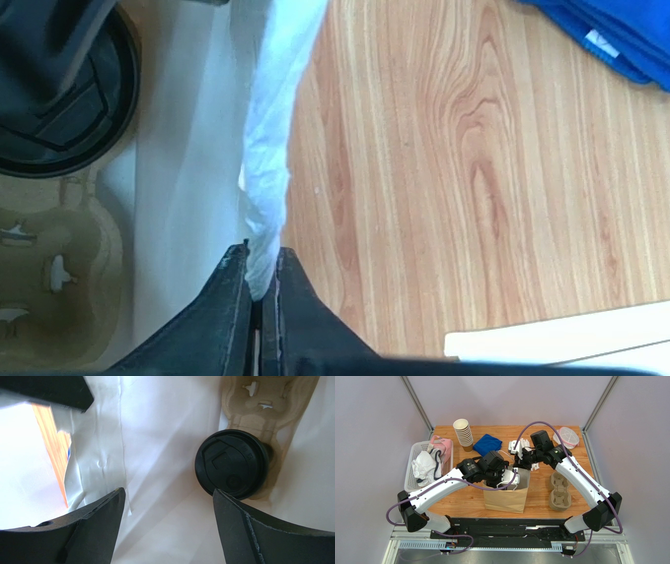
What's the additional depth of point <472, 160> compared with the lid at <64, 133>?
0.143 m

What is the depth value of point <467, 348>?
0.414 m

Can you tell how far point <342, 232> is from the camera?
0.403 m

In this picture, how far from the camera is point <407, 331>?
0.408 m

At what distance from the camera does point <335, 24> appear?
0.410 m

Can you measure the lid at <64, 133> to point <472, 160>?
0.256 m

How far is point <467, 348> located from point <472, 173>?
0.112 m

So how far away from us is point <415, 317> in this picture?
0.410 m

